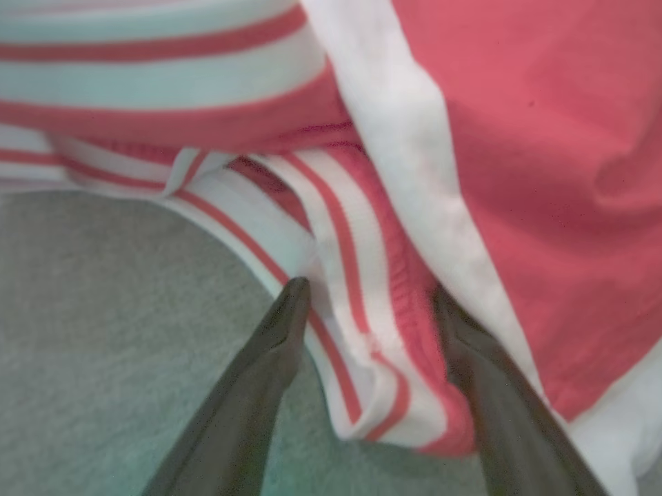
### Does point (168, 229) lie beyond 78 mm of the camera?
yes

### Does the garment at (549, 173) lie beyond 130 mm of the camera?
no

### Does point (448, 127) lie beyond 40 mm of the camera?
yes

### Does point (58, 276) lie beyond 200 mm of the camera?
no

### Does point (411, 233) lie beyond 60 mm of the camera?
yes

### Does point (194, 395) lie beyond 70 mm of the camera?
yes

